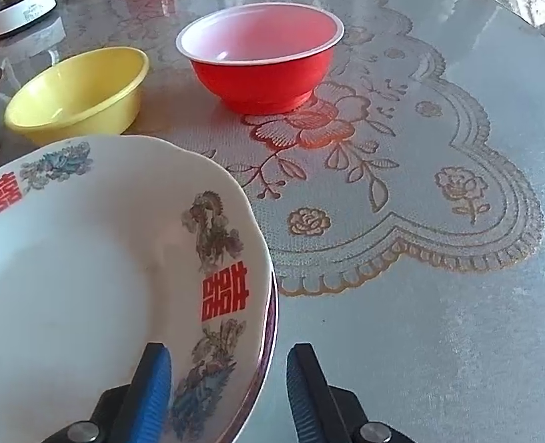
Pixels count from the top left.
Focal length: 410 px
the surface at (421, 62) vs the surface at (528, 265) depth delta: 14.4 centimeters
camera-nearest of the surface at (72, 214) and the surface at (5, 417): The surface at (5, 417)
the surface at (342, 287) depth: 18.4 centimeters
the surface at (152, 257) distance to camera: 18.0 centimeters
